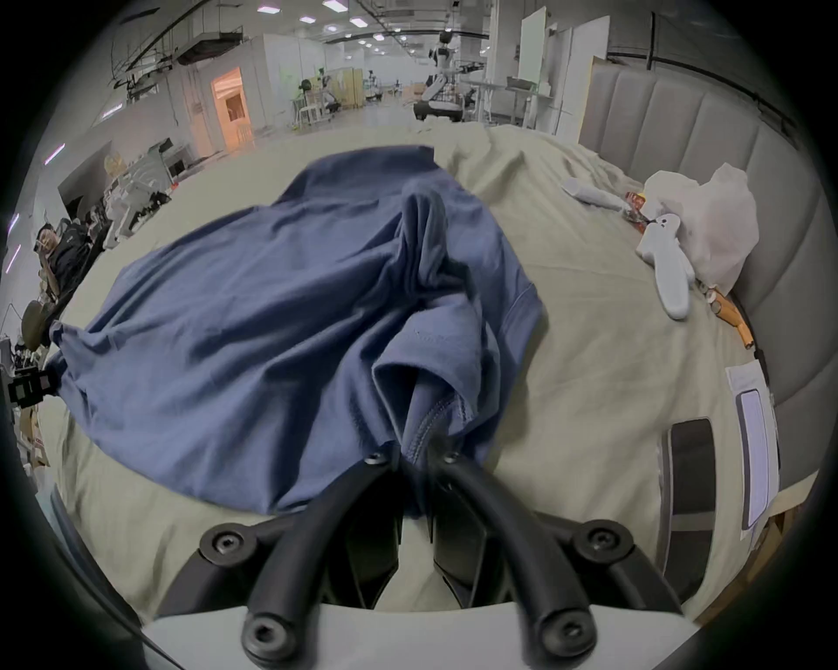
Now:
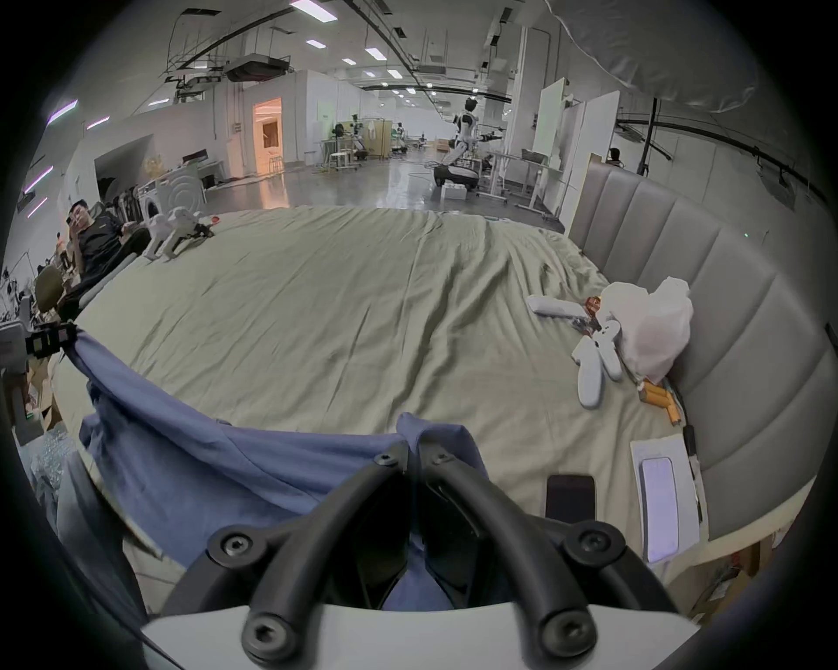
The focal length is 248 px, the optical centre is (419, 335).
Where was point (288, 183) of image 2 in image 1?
[260, 146]
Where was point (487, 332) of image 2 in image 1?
[521, 214]
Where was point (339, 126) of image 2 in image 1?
[306, 82]
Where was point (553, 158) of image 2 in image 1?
[542, 84]
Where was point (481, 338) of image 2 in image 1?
[516, 221]
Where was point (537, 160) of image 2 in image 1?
[525, 87]
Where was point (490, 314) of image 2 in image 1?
[518, 195]
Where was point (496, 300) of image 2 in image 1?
[521, 182]
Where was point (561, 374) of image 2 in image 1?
[635, 272]
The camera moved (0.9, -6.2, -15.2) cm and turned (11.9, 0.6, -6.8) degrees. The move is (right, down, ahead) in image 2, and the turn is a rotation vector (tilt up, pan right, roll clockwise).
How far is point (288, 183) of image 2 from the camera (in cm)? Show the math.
Match in image 1: (260, 146)
Lens distortion: too large to triangulate
Depth by eye ≈ 388.0 cm
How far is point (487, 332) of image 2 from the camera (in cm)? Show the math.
Match in image 1: (521, 214)
Lens distortion: too large to triangulate
Depth by eye ≈ 41.6 cm
